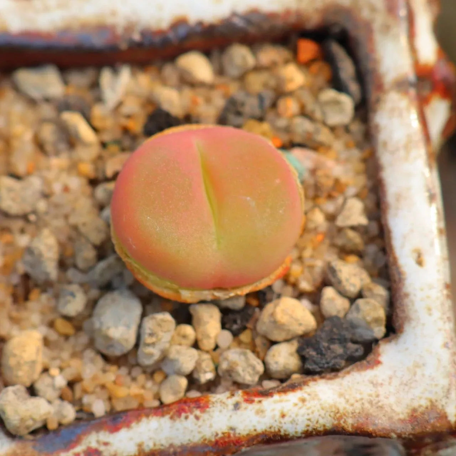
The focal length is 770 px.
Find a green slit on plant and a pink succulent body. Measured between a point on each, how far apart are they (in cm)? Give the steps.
Green slit on plant: at (209, 193), depth ~ 8.1 cm
Pink succulent body: at (206, 213), depth ~ 8.0 cm
Offset across the image ~ 0.2 cm
Depth offset = 8.1 - 8.0 = 0.1 cm
Straight-line distance = sqrt(offset across the image**2 + depth offset**2) = sqrt(0.2**2 + 0.1**2) = 0.2 cm
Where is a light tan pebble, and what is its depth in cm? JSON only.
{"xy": [116, 322], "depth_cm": 8.9}
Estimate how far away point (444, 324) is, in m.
0.088
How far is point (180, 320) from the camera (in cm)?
9.3
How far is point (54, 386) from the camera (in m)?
0.088
